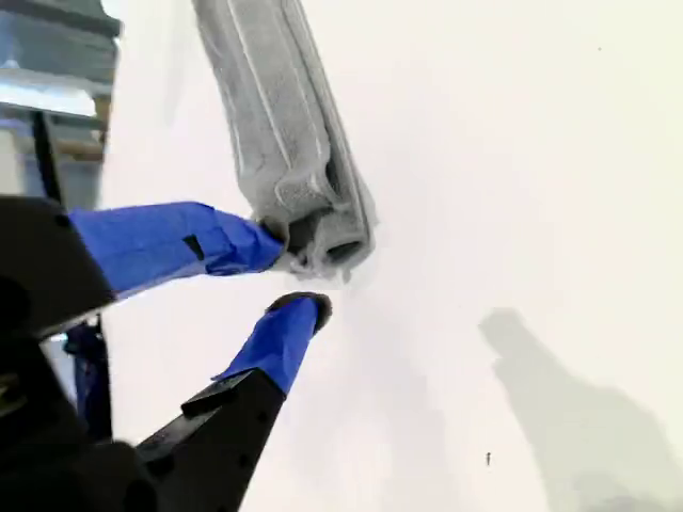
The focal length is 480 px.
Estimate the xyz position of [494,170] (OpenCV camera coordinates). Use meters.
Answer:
(0.061, -0.035, 0.196)

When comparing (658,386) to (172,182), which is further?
(172,182)

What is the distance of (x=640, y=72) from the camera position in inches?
6.03

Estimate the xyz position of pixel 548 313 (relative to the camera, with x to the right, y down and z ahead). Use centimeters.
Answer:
(7.6, 2.2, 18.2)

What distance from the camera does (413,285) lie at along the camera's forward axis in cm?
23.4

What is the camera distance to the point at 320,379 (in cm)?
29.7

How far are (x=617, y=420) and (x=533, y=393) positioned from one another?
1.20 inches

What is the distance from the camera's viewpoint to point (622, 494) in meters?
0.159

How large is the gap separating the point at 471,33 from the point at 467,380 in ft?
0.480

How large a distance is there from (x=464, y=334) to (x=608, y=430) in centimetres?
6.5

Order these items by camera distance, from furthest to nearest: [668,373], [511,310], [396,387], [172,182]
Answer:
1. [172,182]
2. [396,387]
3. [511,310]
4. [668,373]

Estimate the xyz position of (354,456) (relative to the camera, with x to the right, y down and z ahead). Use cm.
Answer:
(0.5, 11.1, 26.7)

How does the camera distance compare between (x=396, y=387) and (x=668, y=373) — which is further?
(x=396, y=387)

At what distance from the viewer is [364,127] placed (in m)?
0.254

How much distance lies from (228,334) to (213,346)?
0.098 ft

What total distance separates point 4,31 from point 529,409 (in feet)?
7.181

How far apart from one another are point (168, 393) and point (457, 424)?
0.354 m

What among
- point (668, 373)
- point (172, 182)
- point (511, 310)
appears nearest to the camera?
point (668, 373)

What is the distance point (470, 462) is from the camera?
205mm

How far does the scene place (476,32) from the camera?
0.199 meters

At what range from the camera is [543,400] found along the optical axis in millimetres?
181

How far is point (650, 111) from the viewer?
15.2cm

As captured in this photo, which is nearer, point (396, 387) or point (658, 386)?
point (658, 386)
